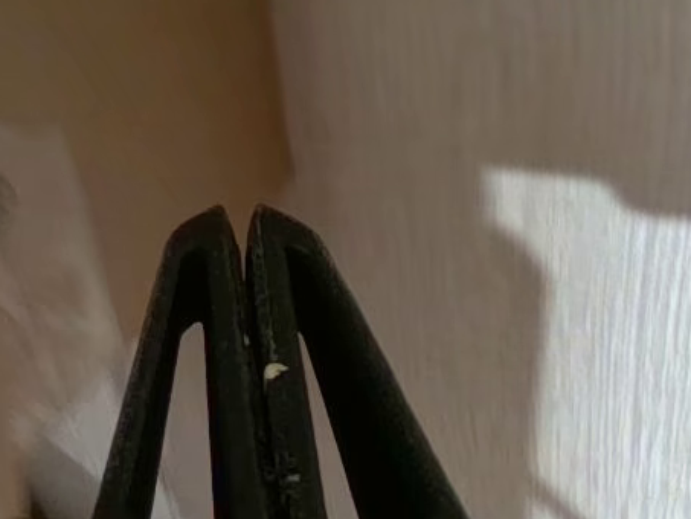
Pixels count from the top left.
[INFO] Euclidean the surface at (90, 101)–the surface at (382, 278): 110mm.
[INFO] distance from camera to the surface at (147, 14): 207mm.
[INFO] closer to camera (the surface at (221, 121) vs the surface at (382, 278)): The surface at (221, 121).
[INFO] closer: the surface at (90, 101) or the surface at (229, 142): The surface at (90, 101).
